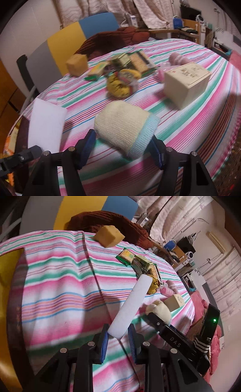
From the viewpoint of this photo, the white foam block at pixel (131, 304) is 10.9 cm away.
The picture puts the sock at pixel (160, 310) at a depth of 20.2 cm.
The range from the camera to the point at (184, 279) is 220.3 cm.
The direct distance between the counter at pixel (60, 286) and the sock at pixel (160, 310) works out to 21.9 cm.
